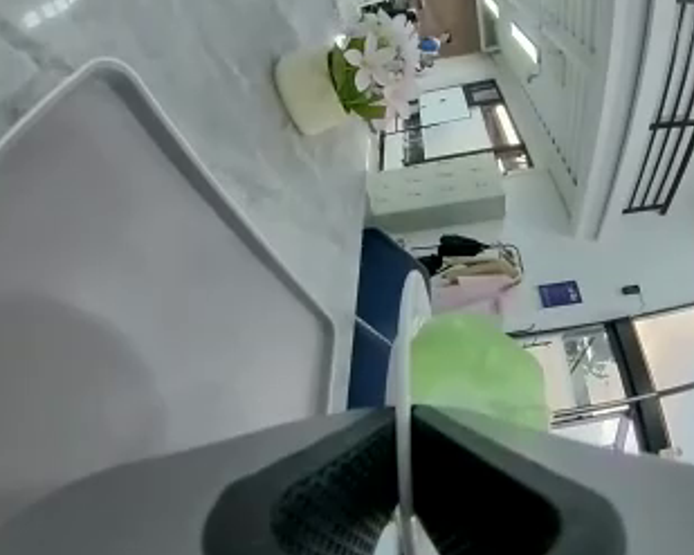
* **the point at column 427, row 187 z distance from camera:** 381.0 centimetres
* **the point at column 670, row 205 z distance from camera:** 289.5 centimetres
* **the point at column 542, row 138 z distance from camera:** 385.6 centimetres
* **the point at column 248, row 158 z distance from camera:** 36.5 centimetres
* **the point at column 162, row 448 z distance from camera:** 21.6 centimetres
